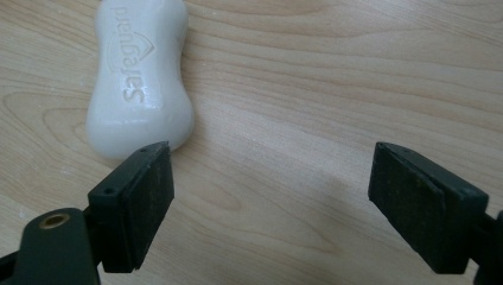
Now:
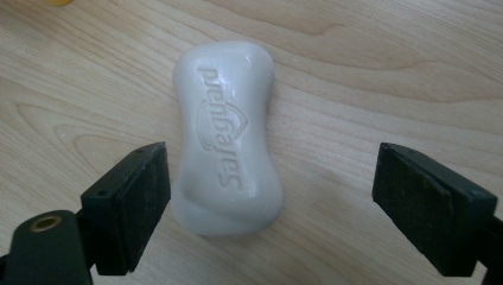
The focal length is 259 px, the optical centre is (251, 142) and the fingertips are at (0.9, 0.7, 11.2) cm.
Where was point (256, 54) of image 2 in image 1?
out of view
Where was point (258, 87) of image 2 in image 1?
[166, 21]
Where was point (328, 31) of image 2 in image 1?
out of view
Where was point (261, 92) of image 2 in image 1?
[170, 26]
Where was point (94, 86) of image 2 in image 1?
[27, 50]
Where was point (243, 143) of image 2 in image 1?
[148, 63]
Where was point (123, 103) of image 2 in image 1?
[55, 62]
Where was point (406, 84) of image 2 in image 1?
[313, 25]
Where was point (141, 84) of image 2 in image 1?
[73, 45]
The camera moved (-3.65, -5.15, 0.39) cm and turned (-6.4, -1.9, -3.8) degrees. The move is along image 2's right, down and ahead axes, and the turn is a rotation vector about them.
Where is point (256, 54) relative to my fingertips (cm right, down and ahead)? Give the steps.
Same point in image 1: out of view, so can't triangulate
Estimated depth ≈ 12.1 cm
Right of the camera = (x - centre x) * depth / focal length = (256 - 251) * 12.1 / 259 = 0.2 cm
Down from the camera = (y - centre y) * depth / focal length = (54 - 142) * 12.1 / 259 = -4.1 cm
Offset = (right, down, depth) - fingertips = (0.2, -4.1, 12.1) - (0.9, 0.7, 11.2) = (-0.7, -4.8, 0.9) cm
Between the fingers? no
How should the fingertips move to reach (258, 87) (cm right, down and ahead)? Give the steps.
Same point in image 1: (166, 21)
Lens distortion: small
Corrected for the turn = (166, 21) rotated by (6.4, 1.9, 3.8) degrees = (180, -20)
Shift in y = -20 - 87 = -107 px
Pixels from centre = -20 - 142 = -162 px
Depth = (focal length * move down - pixels from centre * move ahead) / shift = (259 * (-5.15) - (-162) * 0.39) / (-107) = (-1333.85 - (-63.18)) / (-107) = -1270.67 / (-107) = 11.9 cm
Right of the camera = (x - centre x) * depth / focal length = (258 - 251) * 11.9 / 259 = 0.3 cm
Down from the camera = (y - centre y) * depth / focal length = (87 - 142) * 11.9 / 259 = -2.5 cm
Offset = (right, down, depth) - fingertips = (0.3, -2.5, 11.9) - (0.9, 0.7, 11.2) = (-0.6, -3.2, 0.7) cm
Between the fingers? no
